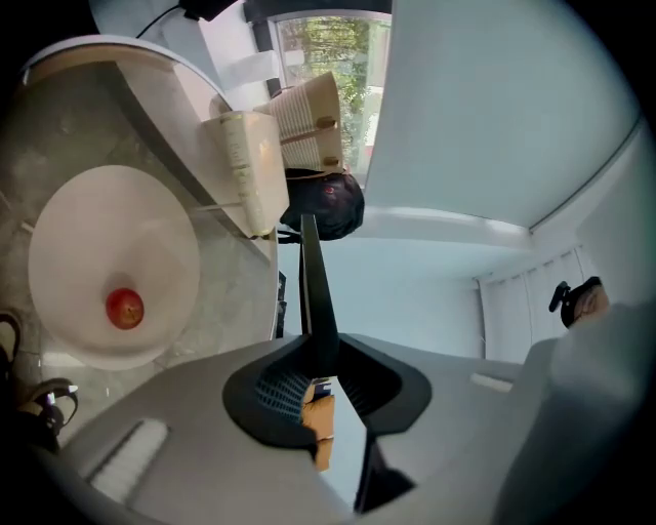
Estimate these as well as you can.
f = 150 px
What's the range from the camera to the point at (352, 193)? Round it. Say it as you would aloud. -> Twenty-three inches
Need depth of the point at (429, 149) from the camera. Round it. Say it as you would aloud. -> Nineteen inches
What depth does the camera see the point at (254, 276) at? Round it. Say it as you would aloud. -> Eighteen inches
What is the true 3D distance from the point at (254, 276) to the point at (435, 229)? Round it. Say it as you would aloud. -> Forty inches
